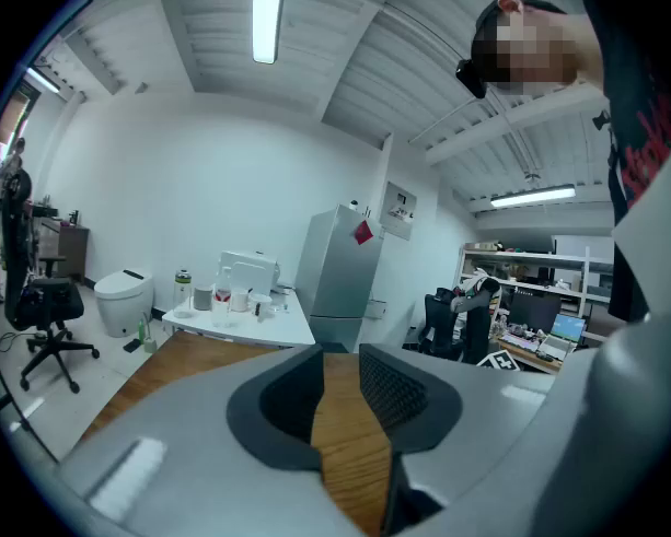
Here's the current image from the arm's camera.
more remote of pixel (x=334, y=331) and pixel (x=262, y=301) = pixel (x=334, y=331)
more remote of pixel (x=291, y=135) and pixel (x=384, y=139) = pixel (x=384, y=139)
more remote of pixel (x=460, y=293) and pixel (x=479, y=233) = pixel (x=479, y=233)
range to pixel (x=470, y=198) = 9 feet
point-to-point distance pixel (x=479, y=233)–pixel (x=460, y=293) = 10 feet
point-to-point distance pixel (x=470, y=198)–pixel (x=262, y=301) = 13 feet
